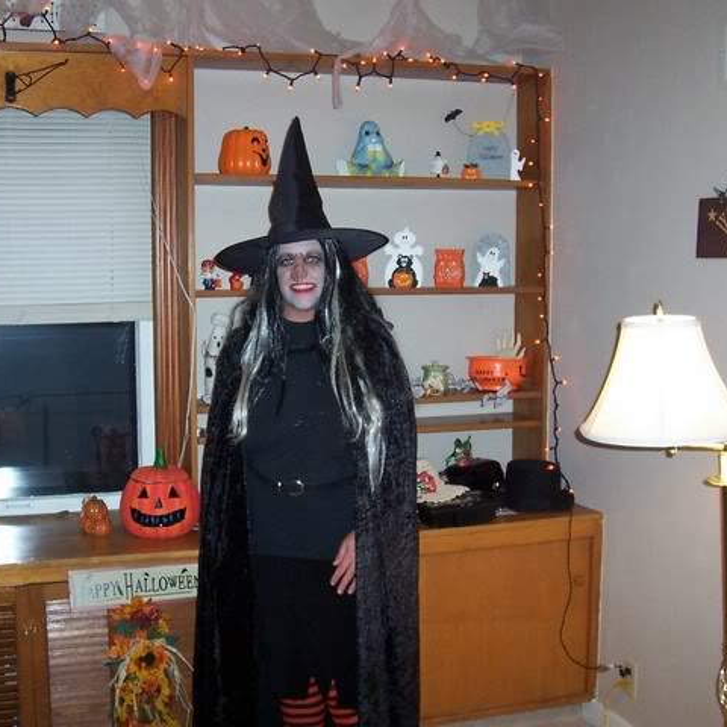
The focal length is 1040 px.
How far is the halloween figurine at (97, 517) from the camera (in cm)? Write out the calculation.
Edge pixels: (94, 494), (94, 535)
Real span: about 12.6 cm
Span in the image = 535 - 494 = 41 px
Depth = focal length * real span / span in the image = 1040 * 12.6 / 41 = 319.6 cm
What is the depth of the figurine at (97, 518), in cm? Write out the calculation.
Edge pixels: (95, 495), (95, 536)
Real span: about 12.5 cm
Span in the image = 536 - 495 = 41 px
Depth = focal length * real span / span in the image = 1040 * 12.5 / 41 = 317.1 cm
